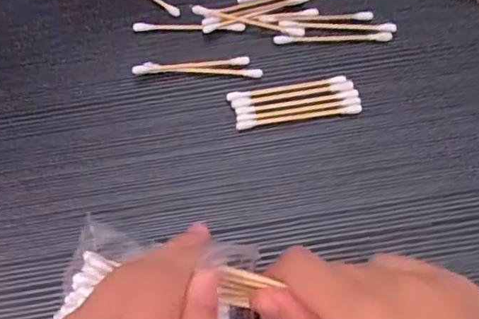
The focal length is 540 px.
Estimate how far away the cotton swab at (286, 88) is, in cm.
30.9
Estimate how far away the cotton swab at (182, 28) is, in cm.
33.5
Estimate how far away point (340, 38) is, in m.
0.323
